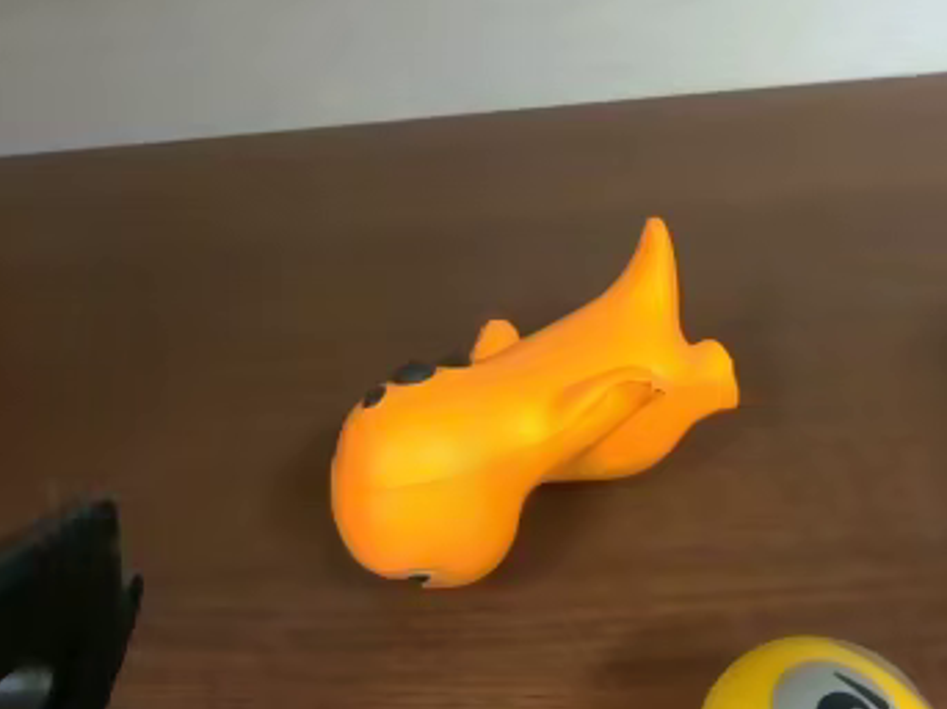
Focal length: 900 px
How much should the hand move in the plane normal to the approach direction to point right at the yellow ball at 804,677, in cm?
5.2 to the right, then 10.3 down

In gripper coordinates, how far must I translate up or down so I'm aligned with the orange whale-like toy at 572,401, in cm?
10.2 down

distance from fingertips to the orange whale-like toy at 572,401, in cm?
18.8

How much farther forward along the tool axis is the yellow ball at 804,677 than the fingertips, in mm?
60

